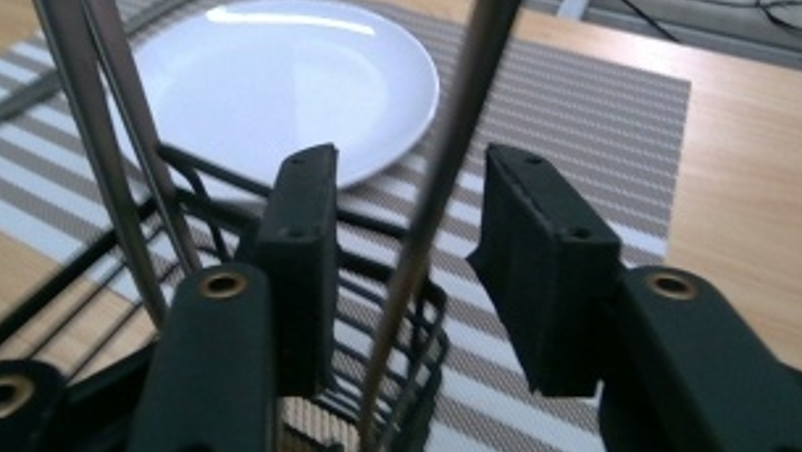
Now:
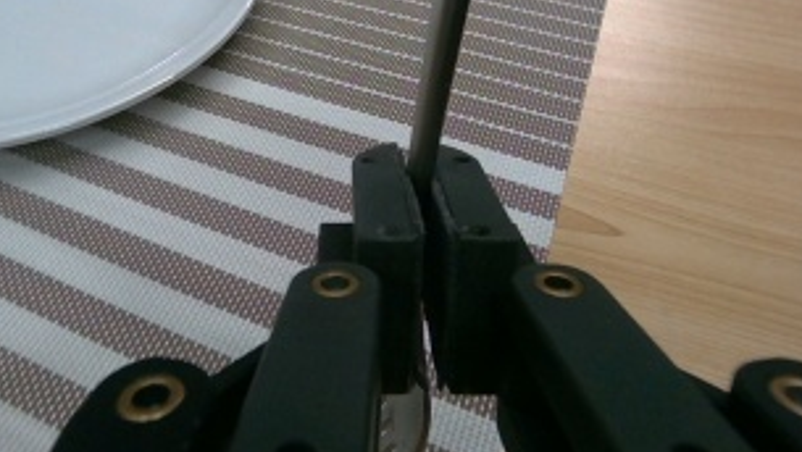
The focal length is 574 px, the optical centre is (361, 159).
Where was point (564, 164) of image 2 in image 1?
[665, 236]
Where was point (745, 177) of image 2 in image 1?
[796, 252]
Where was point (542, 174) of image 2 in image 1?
[650, 242]
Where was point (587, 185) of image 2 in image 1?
[682, 251]
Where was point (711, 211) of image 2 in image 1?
[771, 274]
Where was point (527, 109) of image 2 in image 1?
[634, 194]
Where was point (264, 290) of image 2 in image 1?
[471, 306]
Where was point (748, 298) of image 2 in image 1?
[799, 333]
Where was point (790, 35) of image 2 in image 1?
out of view
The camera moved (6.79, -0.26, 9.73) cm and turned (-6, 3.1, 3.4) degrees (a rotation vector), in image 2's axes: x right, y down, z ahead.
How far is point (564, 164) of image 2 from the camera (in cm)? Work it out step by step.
Match in image 1: (665, 236)
Lens distortion: small
Without the rotation = (665, 236) rotated by (6, -3.1, -3.4) degrees = (627, 158)
Shift in x = 627 - 564 = 63 px
Pixels from centre = 627 - 361 = 266 px
Depth = (focal length * move right - pixels from centre * move ahead) / shift = (574 * 6.79 - 266 * 9.73) / 63 = (3897.46 - 2588.18) / 63 = 1309.28 / 63 = 20.8 cm
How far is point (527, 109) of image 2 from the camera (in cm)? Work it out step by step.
Match in image 1: (634, 194)
Lens distortion: small
Without the rotation = (634, 194) rotated by (6, -3.1, -3.4) degrees = (597, 119)
Shift in x = 597 - 527 = 70 px
Pixels from centre = 597 - 361 = 236 px
Depth = (focal length * move right - pixels from centre * move ahead) / shift = (574 * 6.79 - 236 * 9.73) / 70 = (3897.46 - 2296.28) / 70 = 1601.18 / 70 = 22.9 cm
